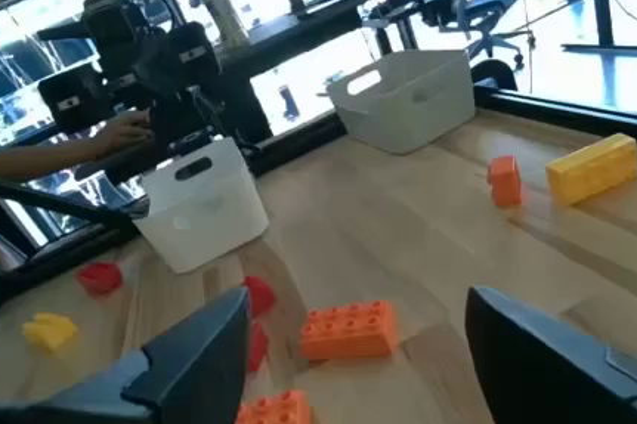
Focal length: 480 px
the yellow block @ (599, 166) physical width:
4 cm.
est. length of the yellow block @ (599, 166):
7 cm.
more distant of the red block @ (99, 275) / the orange brick @ (504, 180):
The red block.
